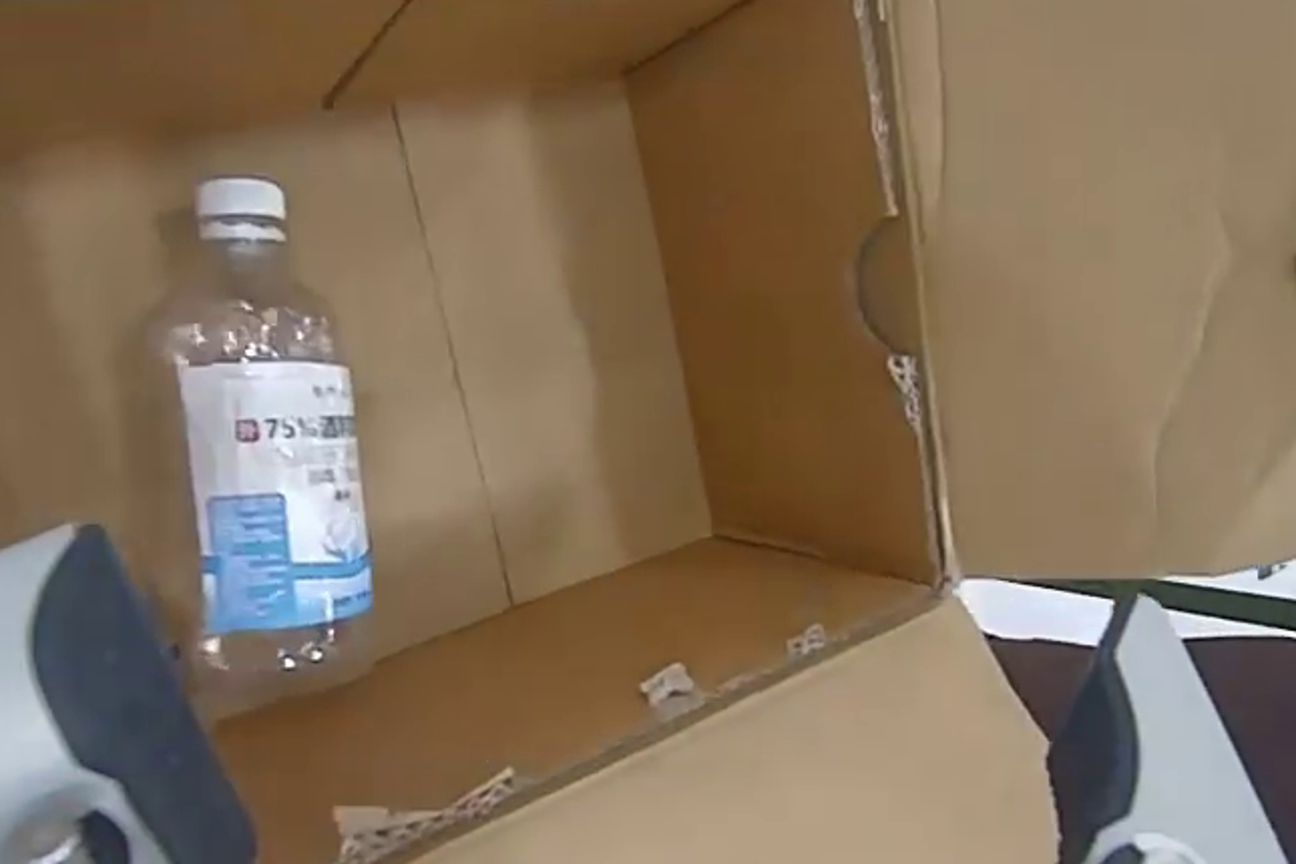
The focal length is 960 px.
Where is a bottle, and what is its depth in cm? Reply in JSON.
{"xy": [248, 346], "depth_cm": 33.0}
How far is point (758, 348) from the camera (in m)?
0.417
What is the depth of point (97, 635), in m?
0.102
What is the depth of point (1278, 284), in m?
0.286
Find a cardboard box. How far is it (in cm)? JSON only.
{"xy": [766, 272], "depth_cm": 39.6}
